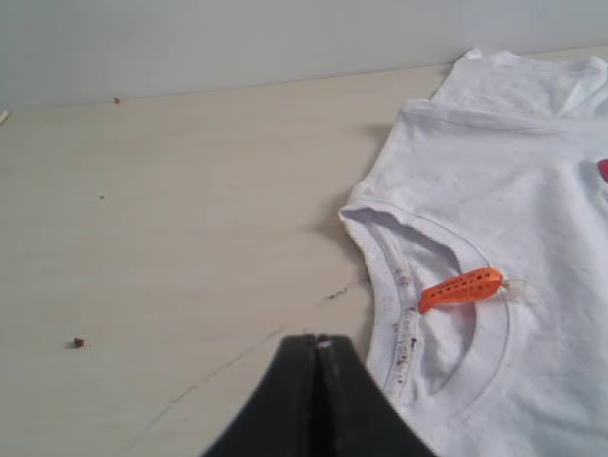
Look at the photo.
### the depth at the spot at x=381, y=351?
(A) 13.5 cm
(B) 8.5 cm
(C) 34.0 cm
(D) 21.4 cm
C

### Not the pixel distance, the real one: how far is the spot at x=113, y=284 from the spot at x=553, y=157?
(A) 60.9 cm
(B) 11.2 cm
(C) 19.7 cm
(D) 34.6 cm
D

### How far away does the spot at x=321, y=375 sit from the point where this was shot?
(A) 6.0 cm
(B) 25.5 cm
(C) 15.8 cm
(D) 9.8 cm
D

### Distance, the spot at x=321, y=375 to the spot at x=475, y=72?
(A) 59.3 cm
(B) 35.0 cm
A

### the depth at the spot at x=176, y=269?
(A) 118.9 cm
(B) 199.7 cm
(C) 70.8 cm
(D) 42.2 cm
D

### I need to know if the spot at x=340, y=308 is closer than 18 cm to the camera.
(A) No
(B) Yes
A

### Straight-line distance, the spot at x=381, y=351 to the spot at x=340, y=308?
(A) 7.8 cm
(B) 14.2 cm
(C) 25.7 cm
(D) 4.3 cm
D

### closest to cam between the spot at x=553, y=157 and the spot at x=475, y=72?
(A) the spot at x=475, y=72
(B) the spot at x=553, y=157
B

